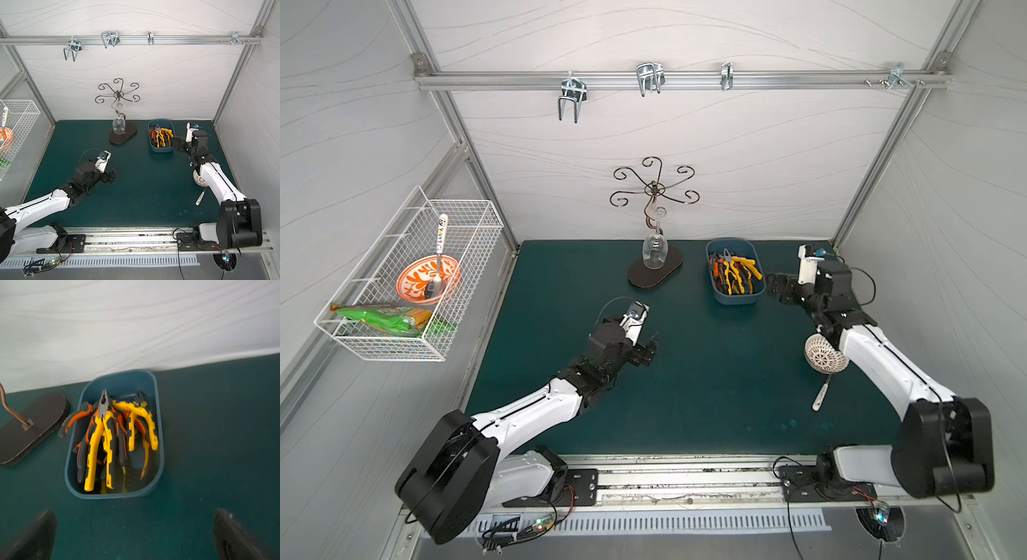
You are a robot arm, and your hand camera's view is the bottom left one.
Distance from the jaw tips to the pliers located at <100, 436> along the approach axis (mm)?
194 mm.

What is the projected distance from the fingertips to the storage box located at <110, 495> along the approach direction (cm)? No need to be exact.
12 cm.

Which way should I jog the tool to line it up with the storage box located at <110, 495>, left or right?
Left.

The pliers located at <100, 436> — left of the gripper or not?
Yes.

